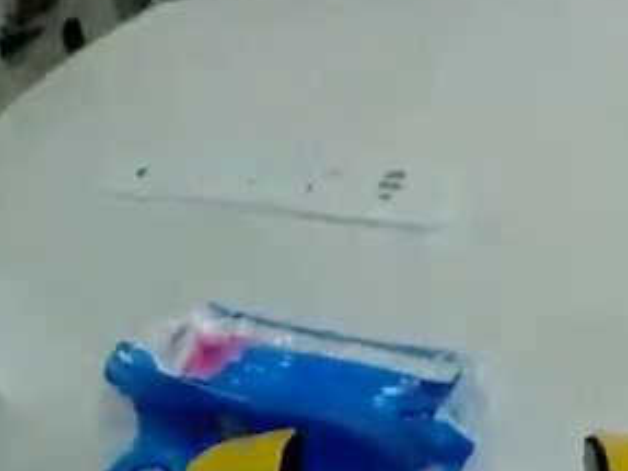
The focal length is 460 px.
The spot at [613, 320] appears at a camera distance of 165 millimeters.
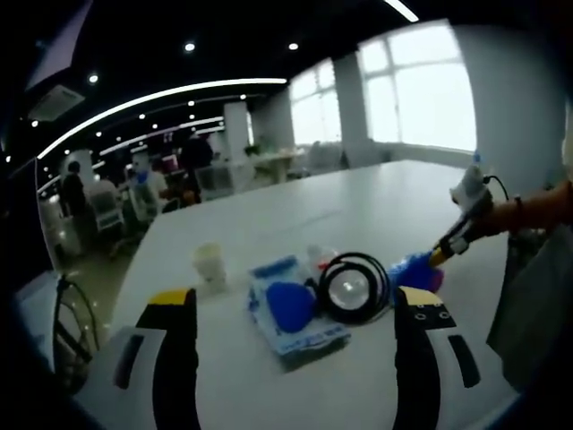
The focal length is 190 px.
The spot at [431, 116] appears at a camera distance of 1661 millimeters.
